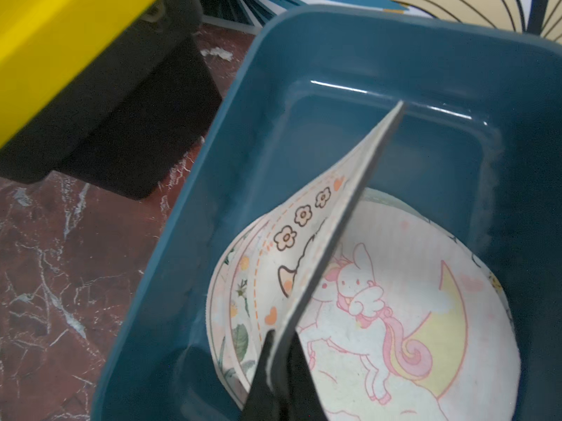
The spot at pixel (335, 403) vs the spot at pixel (187, 148): is the first one nearer the camera? Yes or no?
Answer: yes
If you stretched a string from the spot at pixel (187, 148) straight to the spot at pixel (403, 80), how long would it be? [metres]
Answer: 0.228 meters
How far is the spot at pixel (30, 207) from me, looking through this camera? [metres]
Answer: 0.281 meters
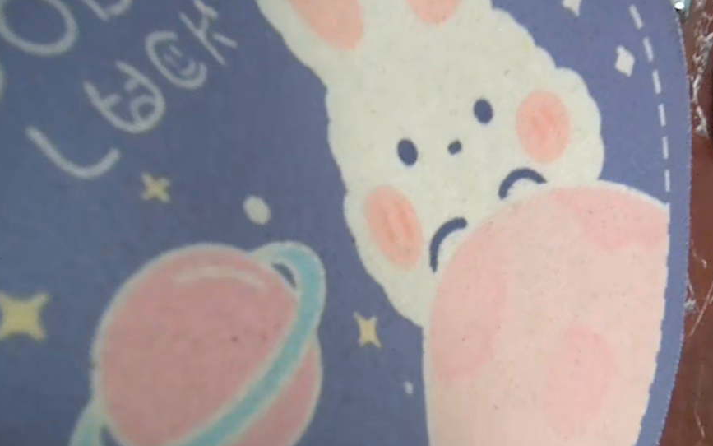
If you stretched a string from the spot at pixel (70, 66) straight to the spot at pixel (309, 330), how long would it be? [metres]
Answer: 0.053 meters
How far is the spot at pixel (664, 257) from me, looking through this camera? [metres]
Answer: 0.138 meters
